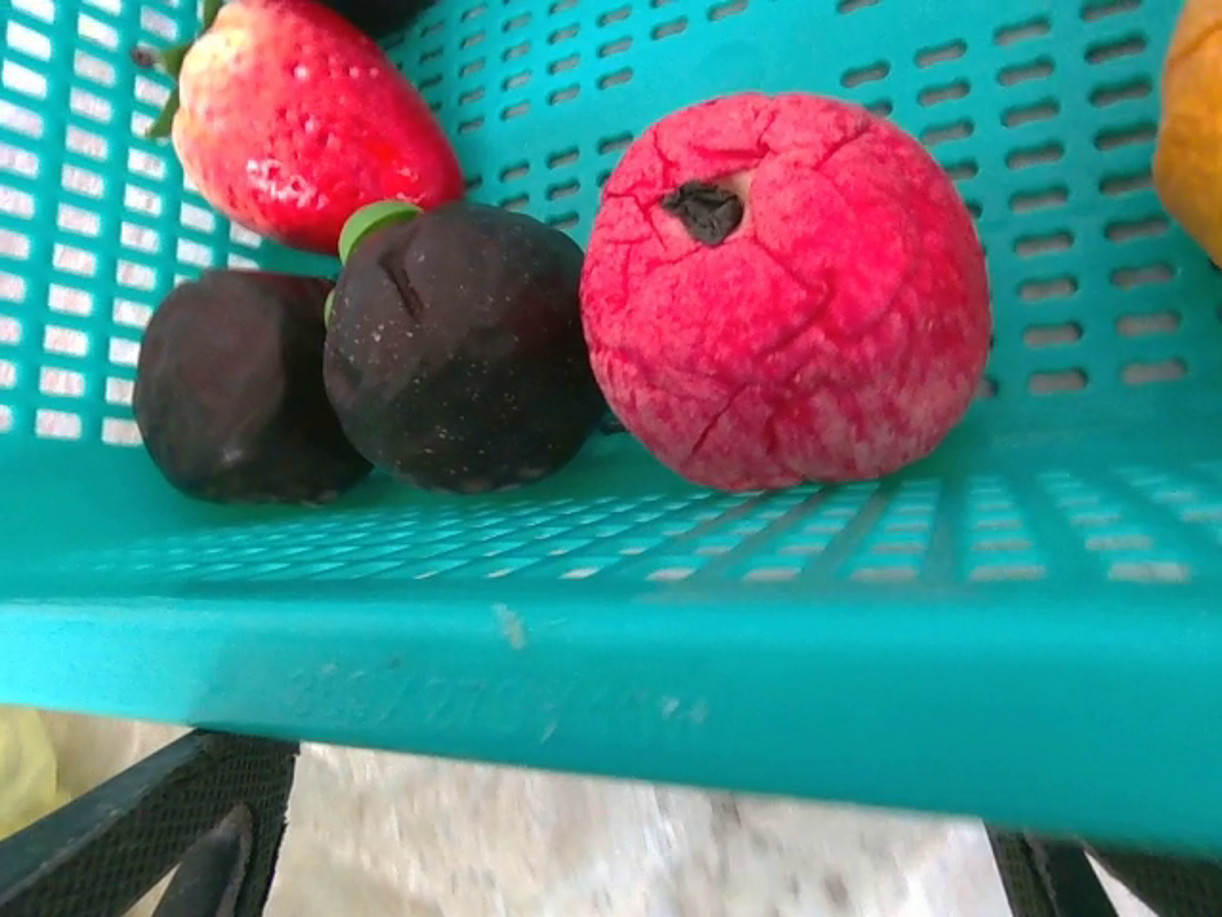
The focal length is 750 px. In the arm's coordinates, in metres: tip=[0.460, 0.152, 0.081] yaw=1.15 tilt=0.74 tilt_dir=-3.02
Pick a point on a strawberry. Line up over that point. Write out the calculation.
Strawberry: pixel (306, 115)
Going straight down, the gripper lands at: (634, 732)
Offset right in the image ≈ -0.095 m
Offset up in the image ≈ 0.129 m
Image right, in the arm's axes = (cos(yaw), sin(yaw)) = (cos(1.15), sin(1.15)) = (0.408, 0.913)
Image up, in the arm's axes = (-sin(yaw), cos(yaw)) = (-0.913, 0.408)
Move = offset right · image right + offset up · image up = -0.095 · (0.408, 0.913) + 0.129 · (-0.913, 0.408) = (-0.157, -0.034) m
Goal = tip + move = (0.460, 0.152) + (-0.157, -0.034) = (0.303, 0.118) m
Distance to move = √((-0.157)² + (-0.034)²) = 0.161 m
Lined up before moving (within 0.02 m)? 0.161 ≥ 0.02, so no
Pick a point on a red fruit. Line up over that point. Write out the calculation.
Red fruit: pixel (785, 287)
Going straight down, the gripper lands at: (634, 732)
Offset right in the image ≈ 0.019 m
Offset up in the image ≈ 0.060 m
Image right, in the arm's axes = (cos(yaw), sin(yaw)) = (cos(1.15), sin(1.15)) = (0.408, 0.913)
Image up, in the arm's axes = (-sin(yaw), cos(yaw)) = (-0.913, 0.408)
Move = offset right · image right + offset up · image up = 0.019 · (0.408, 0.913) + 0.060 · (-0.913, 0.408) = (-0.047, 0.042) m
Goal = tip + move = (0.460, 0.152) + (-0.047, 0.042) = (0.413, 0.194) m
Distance to move = √((-0.047)² + 0.042²) = 0.063 m
Lined up before moving (within 0.02 m)? 0.063 ≥ 0.02, so no
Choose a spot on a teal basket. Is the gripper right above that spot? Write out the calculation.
Teal basket: pixel (573, 688)
Going straight down, the gripper lands at: (634, 732)
Offset right in the image ≈ 0.012 m, after correcting for the viewing angle (in raw pixels, the point is left of the landing spot)
Offset up in the image ≈ 0.011 m
Image right, in the arm's axes = (cos(yaw), sin(yaw)) = (cos(1.15), sin(1.15)) = (0.408, 0.913)
Image up, in the arm's axes = (-sin(yaw), cos(yaw)) = (-0.913, 0.408)
Move = offset right · image right + offset up · image up = 0.012 · (0.408, 0.913) + 0.011 · (-0.913, 0.408) = (-0.005, 0.015) m
Goal = tip + move = (0.460, 0.152) + (-0.005, 0.015) = (0.455, 0.167) m
Distance to move = √((-0.005)² + 0.015²) = 0.016 m
Lined up (within 0.02 m)? 0.016 < 0.02, so yes
